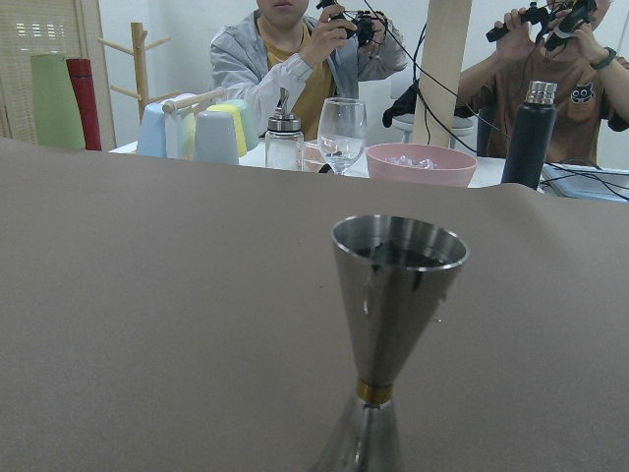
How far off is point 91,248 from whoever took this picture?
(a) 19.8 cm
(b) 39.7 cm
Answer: (b) 39.7 cm
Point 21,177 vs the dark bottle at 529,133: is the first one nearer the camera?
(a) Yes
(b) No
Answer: (a) Yes
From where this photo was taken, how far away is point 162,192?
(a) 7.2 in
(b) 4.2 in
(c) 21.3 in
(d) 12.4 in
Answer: (c) 21.3 in
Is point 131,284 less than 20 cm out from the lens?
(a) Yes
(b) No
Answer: (b) No
